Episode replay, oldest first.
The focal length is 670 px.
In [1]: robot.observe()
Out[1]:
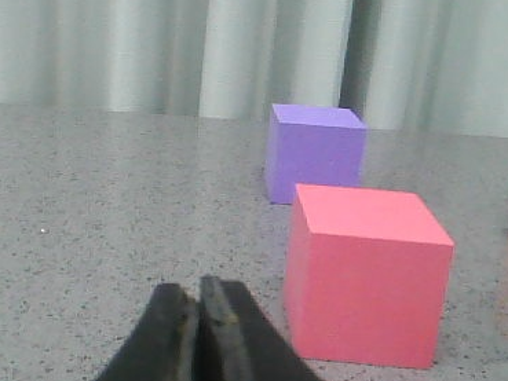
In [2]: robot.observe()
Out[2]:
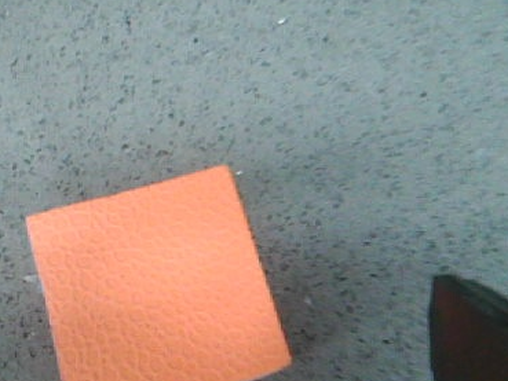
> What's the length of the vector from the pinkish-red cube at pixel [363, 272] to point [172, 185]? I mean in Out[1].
about 23.9 cm
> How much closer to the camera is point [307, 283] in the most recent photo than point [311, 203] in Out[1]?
6.4 cm
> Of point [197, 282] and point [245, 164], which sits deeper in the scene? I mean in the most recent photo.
point [245, 164]
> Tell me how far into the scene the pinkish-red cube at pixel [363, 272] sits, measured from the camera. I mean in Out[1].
about 29.1 cm
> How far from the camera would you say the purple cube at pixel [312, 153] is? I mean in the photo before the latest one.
about 47.5 cm
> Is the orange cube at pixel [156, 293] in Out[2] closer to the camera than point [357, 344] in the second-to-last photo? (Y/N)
Y
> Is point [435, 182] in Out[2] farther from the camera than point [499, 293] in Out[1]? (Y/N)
N
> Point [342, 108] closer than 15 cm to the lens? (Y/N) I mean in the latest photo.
N
